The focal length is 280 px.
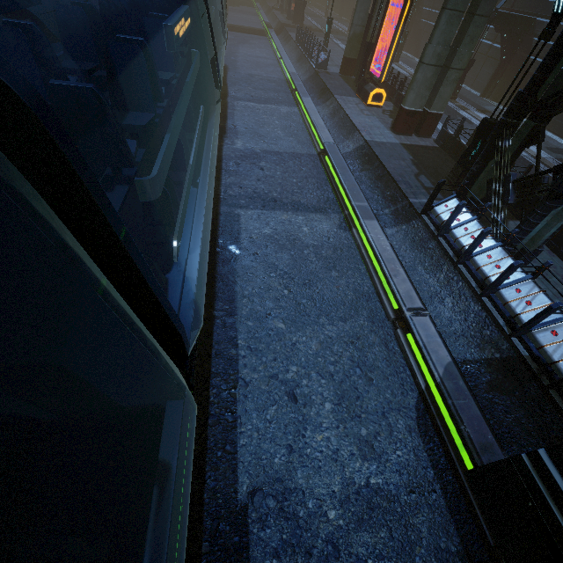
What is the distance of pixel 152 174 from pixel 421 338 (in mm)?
6496

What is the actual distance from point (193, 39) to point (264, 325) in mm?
7387

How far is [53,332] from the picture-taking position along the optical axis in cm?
171

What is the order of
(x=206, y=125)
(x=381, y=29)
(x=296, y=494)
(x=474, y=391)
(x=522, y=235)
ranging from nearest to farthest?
(x=296, y=494)
(x=474, y=391)
(x=522, y=235)
(x=206, y=125)
(x=381, y=29)

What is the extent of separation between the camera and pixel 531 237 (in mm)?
7574

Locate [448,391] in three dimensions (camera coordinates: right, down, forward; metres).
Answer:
(3.47, 2.30, 5.86)

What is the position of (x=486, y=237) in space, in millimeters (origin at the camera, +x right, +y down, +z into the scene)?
(5866, -1244, 8039)

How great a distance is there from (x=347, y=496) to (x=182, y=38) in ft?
25.5

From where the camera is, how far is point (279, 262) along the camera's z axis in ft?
28.8

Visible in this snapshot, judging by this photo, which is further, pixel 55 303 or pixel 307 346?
pixel 307 346

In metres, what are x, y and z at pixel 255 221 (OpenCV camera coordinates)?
(-0.92, -2.14, 10.02)

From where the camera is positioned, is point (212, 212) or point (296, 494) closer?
point (296, 494)

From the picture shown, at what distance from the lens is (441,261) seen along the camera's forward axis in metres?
8.56

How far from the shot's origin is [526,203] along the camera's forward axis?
830 cm

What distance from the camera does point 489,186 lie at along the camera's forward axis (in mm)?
8359

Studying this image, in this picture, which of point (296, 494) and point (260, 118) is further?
point (260, 118)

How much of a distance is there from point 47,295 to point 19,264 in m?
0.23

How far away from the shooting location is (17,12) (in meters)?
21.4

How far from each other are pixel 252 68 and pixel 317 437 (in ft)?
93.1

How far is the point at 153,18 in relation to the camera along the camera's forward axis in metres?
4.88

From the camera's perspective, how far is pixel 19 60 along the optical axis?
3.20 m

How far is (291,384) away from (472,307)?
5.23 meters

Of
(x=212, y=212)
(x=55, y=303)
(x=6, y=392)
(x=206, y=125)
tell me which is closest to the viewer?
(x=55, y=303)
